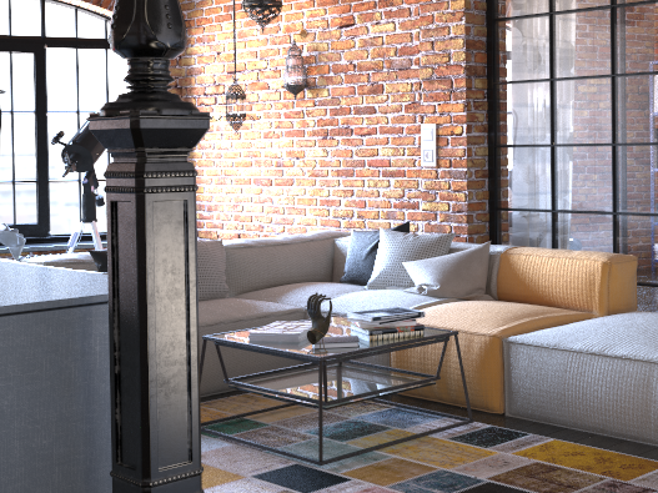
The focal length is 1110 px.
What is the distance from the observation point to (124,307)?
8.24ft

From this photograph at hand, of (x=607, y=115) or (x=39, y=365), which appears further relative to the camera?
(x=607, y=115)

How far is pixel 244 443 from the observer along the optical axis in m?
4.51

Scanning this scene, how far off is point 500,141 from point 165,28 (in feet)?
14.1

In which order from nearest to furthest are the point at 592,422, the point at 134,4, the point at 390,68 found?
the point at 134,4
the point at 592,422
the point at 390,68

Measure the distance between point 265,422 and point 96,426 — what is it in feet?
7.15

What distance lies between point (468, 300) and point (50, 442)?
10.9 ft

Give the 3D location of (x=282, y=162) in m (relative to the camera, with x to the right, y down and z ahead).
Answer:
(-0.32, -0.58, 7.74)

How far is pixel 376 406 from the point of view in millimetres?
5120

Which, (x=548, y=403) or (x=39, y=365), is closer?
(x=39, y=365)

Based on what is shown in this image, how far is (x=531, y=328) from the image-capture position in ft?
16.5

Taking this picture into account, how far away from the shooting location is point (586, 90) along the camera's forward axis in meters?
5.98

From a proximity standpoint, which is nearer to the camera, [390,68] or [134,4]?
[134,4]

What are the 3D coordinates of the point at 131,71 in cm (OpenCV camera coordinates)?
(-43, -38, 247)

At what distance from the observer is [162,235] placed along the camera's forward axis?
247 cm

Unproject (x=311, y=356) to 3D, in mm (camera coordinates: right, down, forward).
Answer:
(-61, 409, 4218)

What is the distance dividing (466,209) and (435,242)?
477 millimetres

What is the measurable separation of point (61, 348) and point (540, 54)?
13.7ft

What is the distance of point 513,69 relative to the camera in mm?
6366

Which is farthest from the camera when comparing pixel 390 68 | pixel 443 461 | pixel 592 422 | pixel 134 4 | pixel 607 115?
pixel 390 68

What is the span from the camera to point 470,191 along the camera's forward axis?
647 centimetres

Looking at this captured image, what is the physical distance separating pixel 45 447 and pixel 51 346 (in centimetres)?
23

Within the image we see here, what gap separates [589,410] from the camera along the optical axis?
4.50 metres
